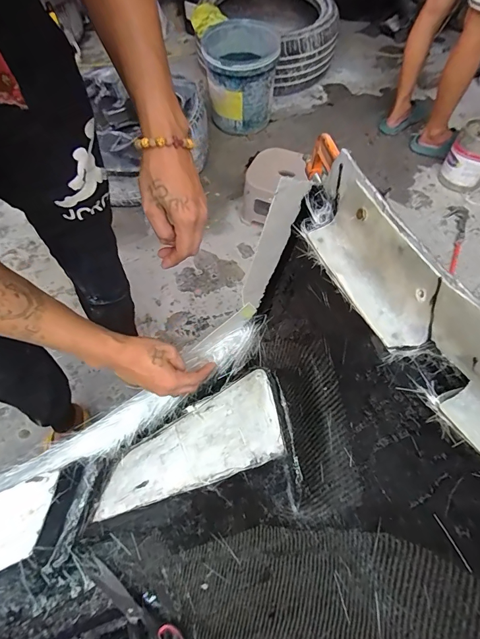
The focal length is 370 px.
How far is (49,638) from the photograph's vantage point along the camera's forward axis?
22.73 inches

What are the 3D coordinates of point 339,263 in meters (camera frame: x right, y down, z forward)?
(0.090, -0.050, 0.335)

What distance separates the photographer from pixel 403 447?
34.9cm

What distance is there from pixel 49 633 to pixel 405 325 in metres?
0.714

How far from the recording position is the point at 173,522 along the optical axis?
56.1 centimetres

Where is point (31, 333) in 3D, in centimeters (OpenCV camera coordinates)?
(-22.7, 1.5, 40.3)

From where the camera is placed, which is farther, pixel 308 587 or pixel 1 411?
pixel 1 411

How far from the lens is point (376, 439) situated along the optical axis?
377 millimetres

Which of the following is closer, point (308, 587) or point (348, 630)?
point (348, 630)

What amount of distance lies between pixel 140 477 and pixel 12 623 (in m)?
0.345

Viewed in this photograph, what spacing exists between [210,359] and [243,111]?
4.265 feet

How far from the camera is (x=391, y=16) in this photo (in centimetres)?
201.5

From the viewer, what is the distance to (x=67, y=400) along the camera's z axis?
876mm

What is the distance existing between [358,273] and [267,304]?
0.691ft

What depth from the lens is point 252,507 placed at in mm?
483

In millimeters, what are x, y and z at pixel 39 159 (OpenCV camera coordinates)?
(-283, -225, 522)

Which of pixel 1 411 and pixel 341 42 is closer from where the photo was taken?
pixel 1 411

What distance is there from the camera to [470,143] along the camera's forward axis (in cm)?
135.1

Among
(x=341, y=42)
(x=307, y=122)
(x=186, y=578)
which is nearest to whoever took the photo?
(x=186, y=578)

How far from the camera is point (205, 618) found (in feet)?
1.708

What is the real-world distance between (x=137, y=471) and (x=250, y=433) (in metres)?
0.208

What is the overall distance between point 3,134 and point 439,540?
26.60 inches

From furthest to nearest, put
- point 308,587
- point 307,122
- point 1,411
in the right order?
point 307,122, point 1,411, point 308,587
